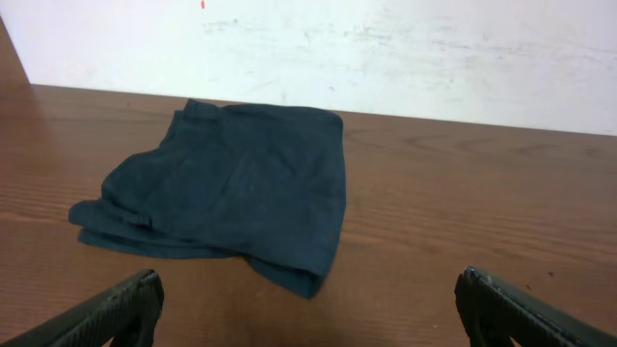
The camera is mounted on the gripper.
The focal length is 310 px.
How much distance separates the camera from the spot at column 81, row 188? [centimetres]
approximately 36.0 centimetres
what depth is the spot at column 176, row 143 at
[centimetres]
approximately 38.4 centimetres
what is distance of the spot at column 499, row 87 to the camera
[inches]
approximately 22.9 inches
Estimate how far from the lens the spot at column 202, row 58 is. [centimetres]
approximately 55.7 centimetres
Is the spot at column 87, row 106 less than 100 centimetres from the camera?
yes
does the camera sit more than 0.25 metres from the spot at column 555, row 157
yes
